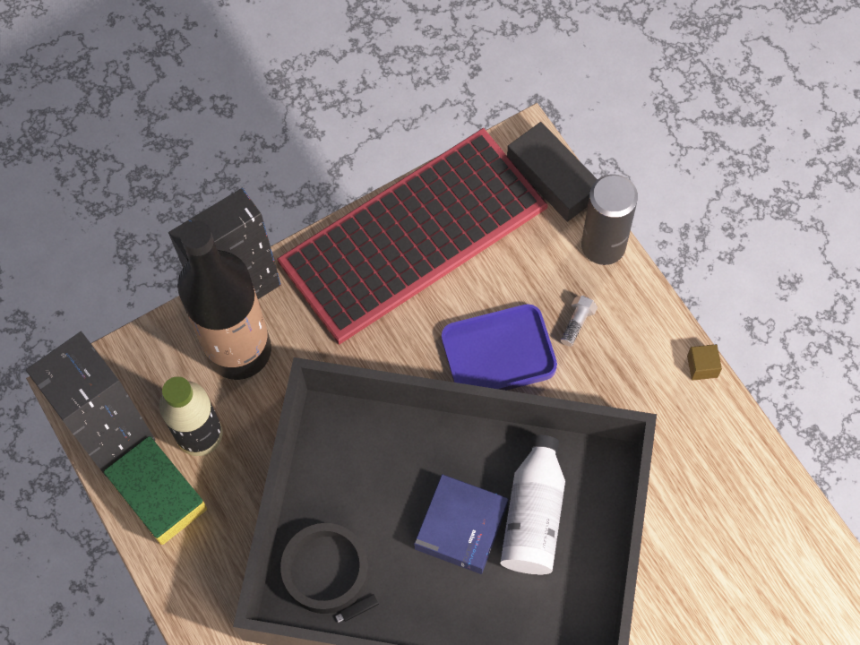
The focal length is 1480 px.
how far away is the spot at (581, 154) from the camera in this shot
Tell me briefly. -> The spot at (581, 154) sits about 276 cm away.
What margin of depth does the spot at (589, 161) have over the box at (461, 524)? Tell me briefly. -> It's 116 cm farther away.
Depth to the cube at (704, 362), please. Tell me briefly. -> I'd estimate 166 cm.
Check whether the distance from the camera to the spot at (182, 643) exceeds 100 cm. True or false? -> true
